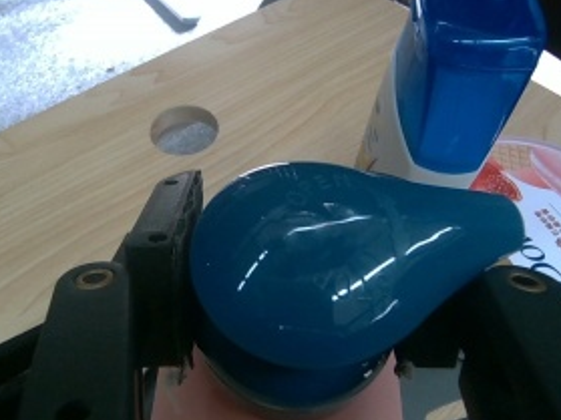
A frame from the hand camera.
**Question:** Camera distance of the teal-capped bottle? Use millimetres. Answer in JSON.
**Answer:** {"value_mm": 72}

**Question:** What width must the gripper clear to close on the teal-capped bottle? Use millimetres. Answer in JSON.
**Answer:** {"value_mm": 49}

